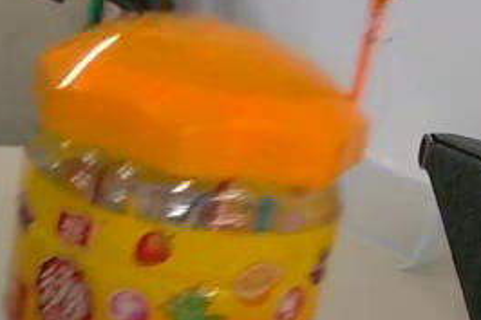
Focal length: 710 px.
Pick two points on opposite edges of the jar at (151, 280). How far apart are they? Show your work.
Actual size ≈ 12.7 cm
Endpoints: (13, 261), (317, 303)
Size in the image = √((317 − 13)² + (303 − 261)²) = 307 px
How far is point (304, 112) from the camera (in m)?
0.265
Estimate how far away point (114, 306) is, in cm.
26.3
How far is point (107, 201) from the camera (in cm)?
25.9
